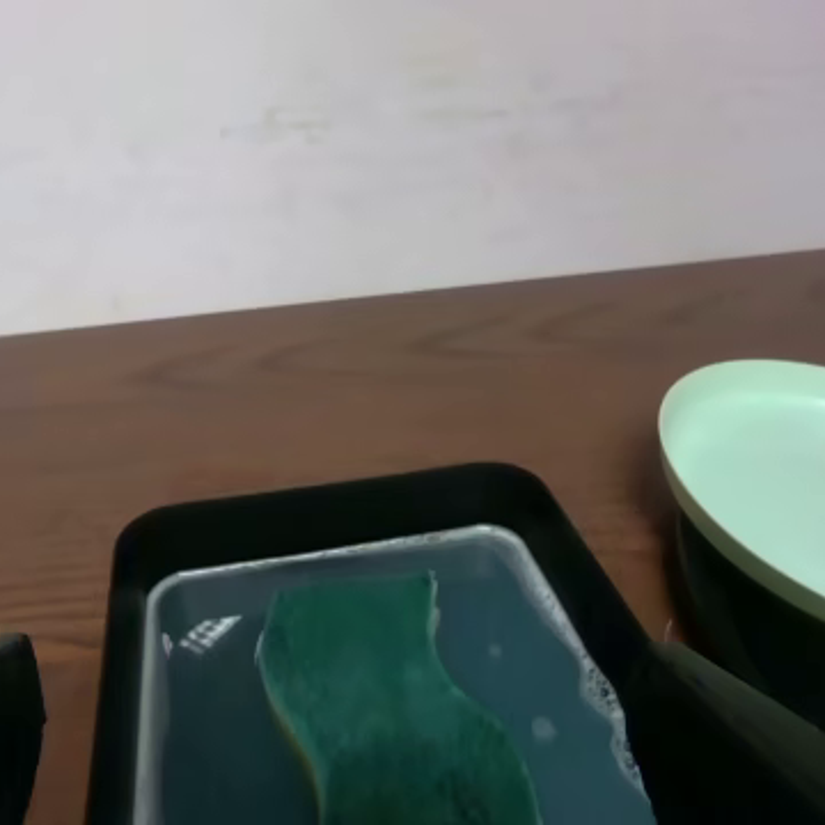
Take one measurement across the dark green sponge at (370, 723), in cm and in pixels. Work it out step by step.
Actual span ≈ 5.6 cm
Opposite edges: (301, 753), (455, 688)
Apparent span = sqrt((455 - 301)^2 + (753 - 688)^2) = 167 px
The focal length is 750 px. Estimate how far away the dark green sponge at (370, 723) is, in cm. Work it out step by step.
Distance from the camera = focal length * actual span / apparent span = 750 * 5.6 / 167 = 25.1 cm
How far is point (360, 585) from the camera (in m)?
0.295
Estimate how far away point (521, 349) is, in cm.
53.5
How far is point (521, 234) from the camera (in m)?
0.622
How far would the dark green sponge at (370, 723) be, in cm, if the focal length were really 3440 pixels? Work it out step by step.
Distance from the camera = focal length * actual span / apparent span = 3440 * 5.6 / 167 = 115.4 cm
